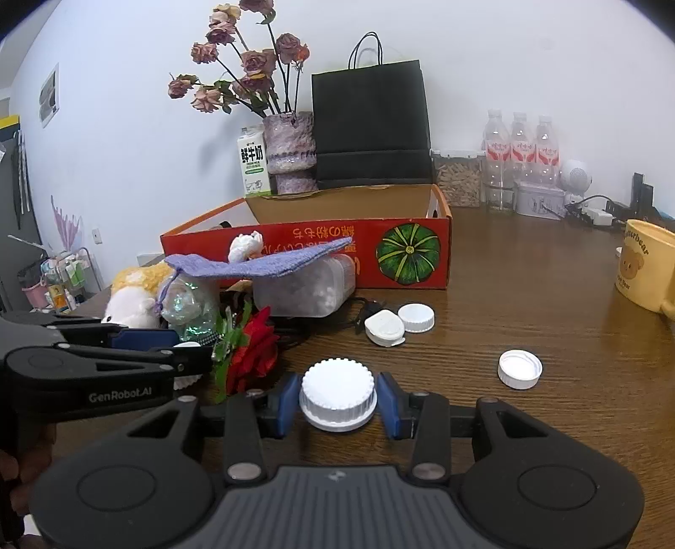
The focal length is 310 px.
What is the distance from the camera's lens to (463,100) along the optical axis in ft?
1.884

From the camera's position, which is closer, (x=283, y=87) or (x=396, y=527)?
(x=396, y=527)

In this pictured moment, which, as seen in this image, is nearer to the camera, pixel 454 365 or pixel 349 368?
pixel 349 368

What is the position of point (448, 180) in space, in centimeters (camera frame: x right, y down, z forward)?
(23.1, -25.9, 59.2)

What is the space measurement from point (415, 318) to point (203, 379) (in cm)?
16.4

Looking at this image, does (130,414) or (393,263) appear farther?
(393,263)

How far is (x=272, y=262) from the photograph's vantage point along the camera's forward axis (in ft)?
0.626

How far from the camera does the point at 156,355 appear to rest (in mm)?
144

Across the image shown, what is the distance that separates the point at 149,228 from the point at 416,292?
1234mm

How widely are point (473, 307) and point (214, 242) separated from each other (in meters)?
0.268

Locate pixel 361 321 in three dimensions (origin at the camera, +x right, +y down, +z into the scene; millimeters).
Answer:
(19, 13, 251)

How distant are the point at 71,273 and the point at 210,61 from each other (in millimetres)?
1351

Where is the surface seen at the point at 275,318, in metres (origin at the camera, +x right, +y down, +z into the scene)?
(-0.050, 0.011, 0.248)

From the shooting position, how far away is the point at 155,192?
1.017 meters

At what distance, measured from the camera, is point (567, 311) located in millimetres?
232

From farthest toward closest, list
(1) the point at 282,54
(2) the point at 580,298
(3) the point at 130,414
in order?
(1) the point at 282,54, (2) the point at 580,298, (3) the point at 130,414

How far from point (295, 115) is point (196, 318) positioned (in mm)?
582

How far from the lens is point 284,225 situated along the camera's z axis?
28.9 cm

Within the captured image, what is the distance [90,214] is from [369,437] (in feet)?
5.913

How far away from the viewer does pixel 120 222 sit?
1170 mm

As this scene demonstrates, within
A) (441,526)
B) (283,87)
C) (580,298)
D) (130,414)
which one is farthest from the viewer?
(283,87)

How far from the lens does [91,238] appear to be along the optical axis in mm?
1315

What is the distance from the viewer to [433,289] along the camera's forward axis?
294 millimetres
